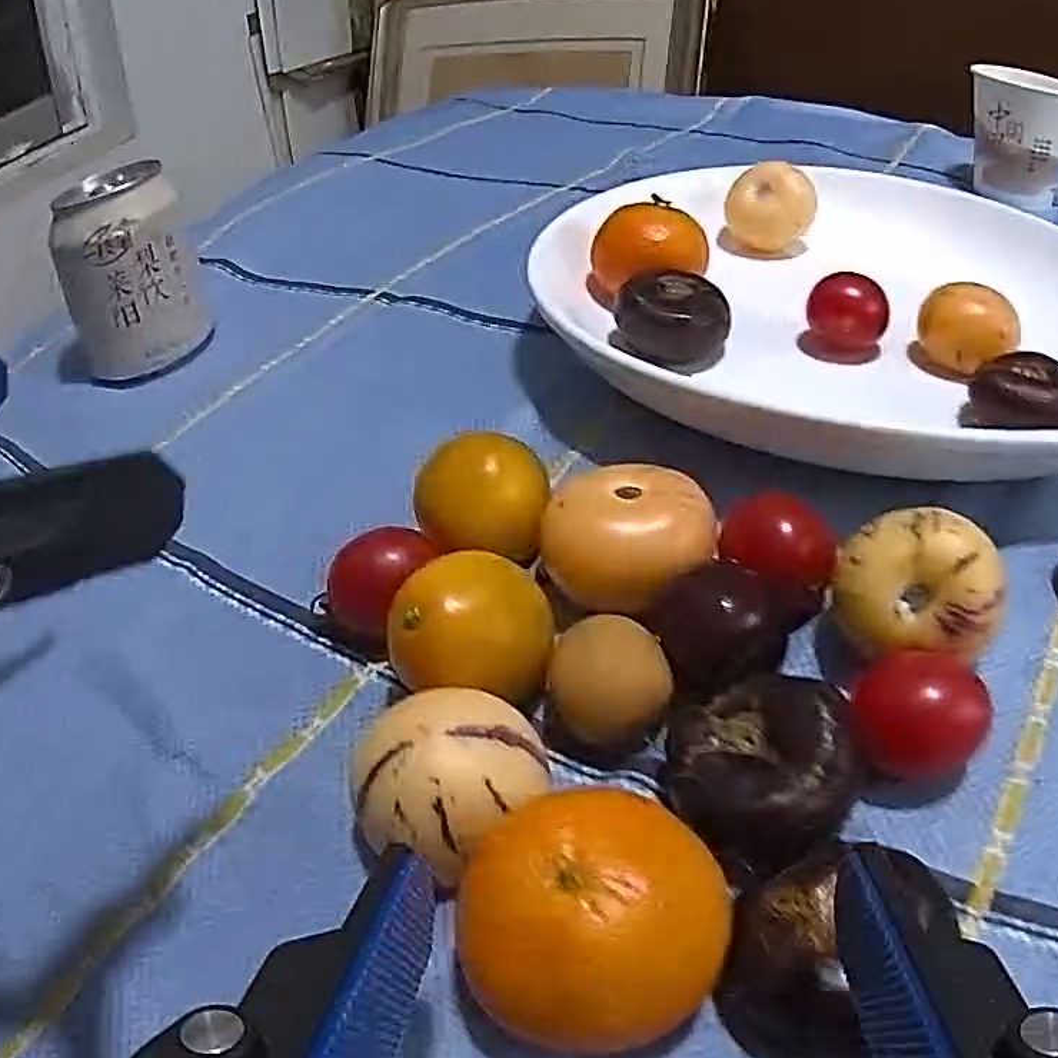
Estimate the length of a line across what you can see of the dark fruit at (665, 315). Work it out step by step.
Real span ≈ 3.9 cm
Edges: (614, 303), (728, 331)
Span in the image = √((728 − 614)² + (331 − 303)²) = 117 px
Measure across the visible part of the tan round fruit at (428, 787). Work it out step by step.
Real span ≈ 3.8 cm
Edges: (371, 845), (509, 707)
Span in the image = √((509 − 371)² + (845 − 707)²) = 195 px
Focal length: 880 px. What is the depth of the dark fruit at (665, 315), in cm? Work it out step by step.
Distance = focal length × real span / span in the image = 880 × 3.9 / 117 = 29.3 cm
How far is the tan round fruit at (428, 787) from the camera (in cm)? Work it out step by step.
Distance = focal length × real span / span in the image = 880 × 3.8 / 195 = 17.1 cm
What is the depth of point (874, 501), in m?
0.255
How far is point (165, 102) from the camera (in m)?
1.079
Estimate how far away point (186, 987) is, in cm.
15.4
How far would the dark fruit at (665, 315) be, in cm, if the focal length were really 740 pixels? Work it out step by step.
Distance = focal length × real span / span in the image = 740 × 3.9 / 117 = 24.7 cm
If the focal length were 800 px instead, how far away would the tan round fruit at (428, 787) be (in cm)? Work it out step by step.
Distance = focal length × real span / span in the image = 800 × 3.8 / 195 = 15.6 cm
